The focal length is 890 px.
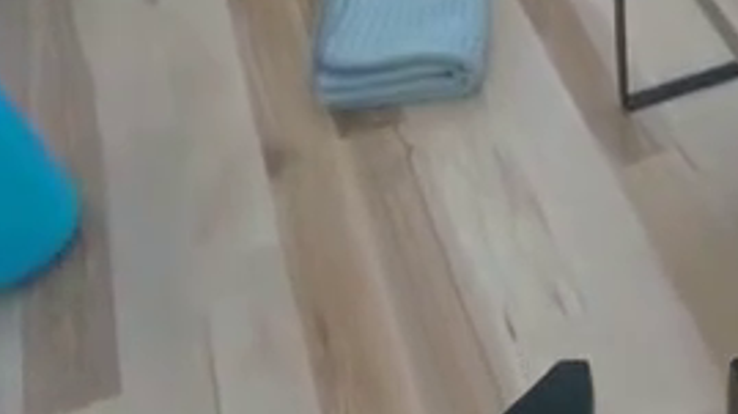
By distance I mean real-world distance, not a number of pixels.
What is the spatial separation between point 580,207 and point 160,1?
1.129 feet

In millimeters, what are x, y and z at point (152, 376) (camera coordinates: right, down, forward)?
(-99, 81, 455)

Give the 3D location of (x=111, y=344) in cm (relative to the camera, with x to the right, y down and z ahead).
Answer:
(-12.2, 6.8, 47.4)

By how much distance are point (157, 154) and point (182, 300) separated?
11.0cm

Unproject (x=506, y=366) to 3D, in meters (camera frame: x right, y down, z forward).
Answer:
(0.063, 0.073, 0.406)

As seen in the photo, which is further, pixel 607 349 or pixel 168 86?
pixel 168 86

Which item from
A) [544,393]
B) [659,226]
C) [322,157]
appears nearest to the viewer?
[544,393]

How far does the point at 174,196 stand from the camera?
0.53 m

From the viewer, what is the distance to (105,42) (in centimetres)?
63.6

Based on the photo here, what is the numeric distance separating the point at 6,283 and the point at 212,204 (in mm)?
109

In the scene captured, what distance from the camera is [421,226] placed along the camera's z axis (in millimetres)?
471

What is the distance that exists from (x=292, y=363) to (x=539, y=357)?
0.12 meters

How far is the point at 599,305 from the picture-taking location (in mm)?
412

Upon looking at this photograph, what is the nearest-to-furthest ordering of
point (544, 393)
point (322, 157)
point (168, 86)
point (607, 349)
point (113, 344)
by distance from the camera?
1. point (544, 393)
2. point (607, 349)
3. point (113, 344)
4. point (322, 157)
5. point (168, 86)

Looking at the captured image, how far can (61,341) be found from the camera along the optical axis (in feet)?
1.58

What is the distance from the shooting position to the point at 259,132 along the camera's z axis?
1.791 feet

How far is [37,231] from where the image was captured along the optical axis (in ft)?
1.62

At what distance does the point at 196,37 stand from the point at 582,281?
0.32 meters

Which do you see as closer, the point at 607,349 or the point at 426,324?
the point at 607,349

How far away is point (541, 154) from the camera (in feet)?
1.58

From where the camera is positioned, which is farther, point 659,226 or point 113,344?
point 113,344

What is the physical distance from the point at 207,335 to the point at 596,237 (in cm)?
19.7

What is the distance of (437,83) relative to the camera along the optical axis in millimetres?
519
